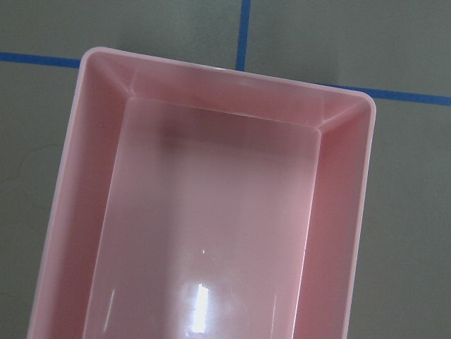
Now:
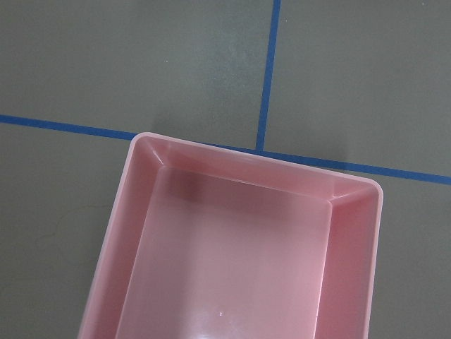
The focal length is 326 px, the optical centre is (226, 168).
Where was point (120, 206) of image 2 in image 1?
[77, 135]
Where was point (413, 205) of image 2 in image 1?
[410, 129]
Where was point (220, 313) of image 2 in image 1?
[203, 251]
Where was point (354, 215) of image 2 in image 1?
[344, 138]
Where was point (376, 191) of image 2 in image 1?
[368, 105]
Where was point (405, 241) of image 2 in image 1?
[400, 169]
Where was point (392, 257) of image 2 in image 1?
[385, 186]
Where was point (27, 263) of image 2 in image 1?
out of view
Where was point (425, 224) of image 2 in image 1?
[423, 150]
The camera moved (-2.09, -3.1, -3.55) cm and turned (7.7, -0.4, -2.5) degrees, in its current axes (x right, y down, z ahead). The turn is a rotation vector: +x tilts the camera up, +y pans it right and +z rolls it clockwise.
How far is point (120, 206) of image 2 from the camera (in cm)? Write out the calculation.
Match in image 1: (77, 135)
Lens distortion: small
Without the rotation = (77, 135) rotated by (-7.7, 0.4, 2.5) degrees = (81, 173)
Shift in x = 81 − 120 = -39 px
Pixels from centre = 81 − 226 = -145 px
Depth = (focal length × move right − pixels from centre × move ahead) ÷ shift = (326 × (-2.09) − (-145) × (-3.55)) ÷ (-39) = (-681.34 − 514.75) ÷ (-39) = -1196.09 ÷ (-39) = 30.7 cm
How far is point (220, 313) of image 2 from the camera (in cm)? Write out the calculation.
Match in image 1: (203, 251)
Lens distortion: small
Without the rotation = (203, 251) rotated by (-7.7, 0.4, 2.5) degrees = (200, 298)
Shift in x = 200 − 220 = -20 px
Pixels from centre = 200 − 226 = -26 px
Depth = (focal length × move right − pixels from centre × move ahead) ÷ shift = (326 × (-2.09) − (-26) × (-3.55)) ÷ (-20) = (-681.34 − 92.3) ÷ (-20) = -773.64 ÷ (-20) = 38.7 cm
